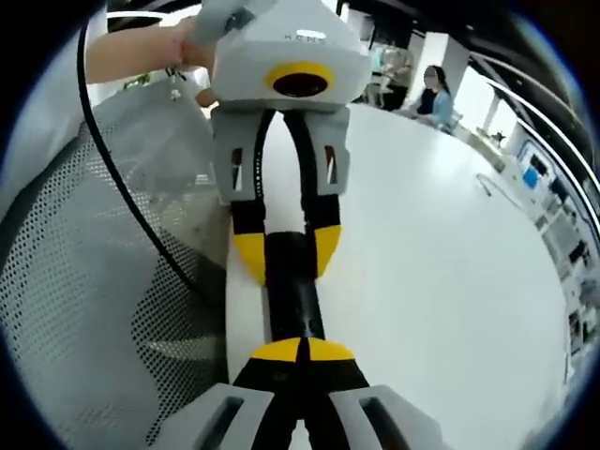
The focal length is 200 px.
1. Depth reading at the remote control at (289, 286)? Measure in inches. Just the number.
5.5
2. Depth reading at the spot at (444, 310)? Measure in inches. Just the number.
6.2
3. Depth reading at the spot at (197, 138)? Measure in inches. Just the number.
7.1
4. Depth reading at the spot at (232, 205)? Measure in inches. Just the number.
4.7
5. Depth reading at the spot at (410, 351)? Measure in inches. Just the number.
5.3
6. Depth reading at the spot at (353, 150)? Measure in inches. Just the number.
12.4
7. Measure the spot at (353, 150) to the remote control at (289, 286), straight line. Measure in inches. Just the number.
11.1
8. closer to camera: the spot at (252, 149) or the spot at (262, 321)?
spot at (252, 149)
